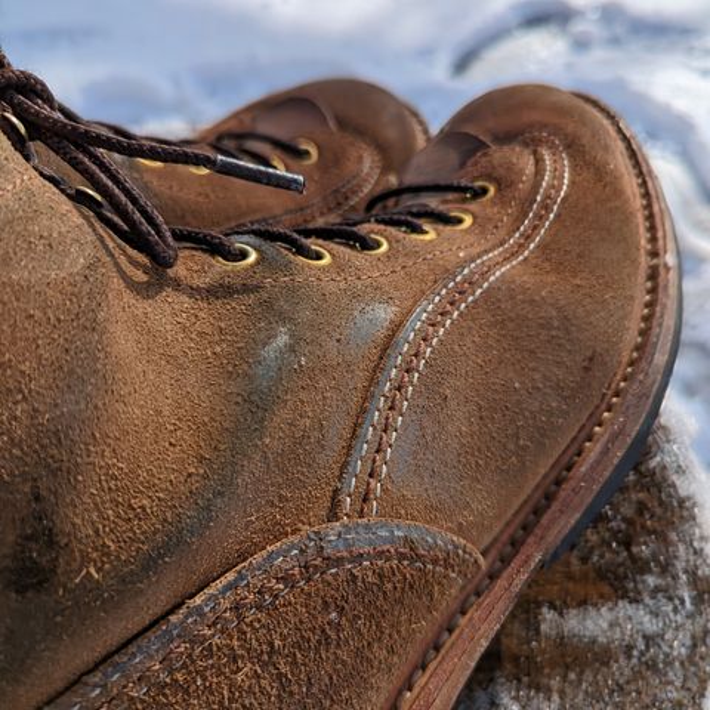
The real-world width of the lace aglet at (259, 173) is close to 4 mm.
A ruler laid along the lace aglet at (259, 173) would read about 22 mm.
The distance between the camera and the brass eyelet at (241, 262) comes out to 336 mm.
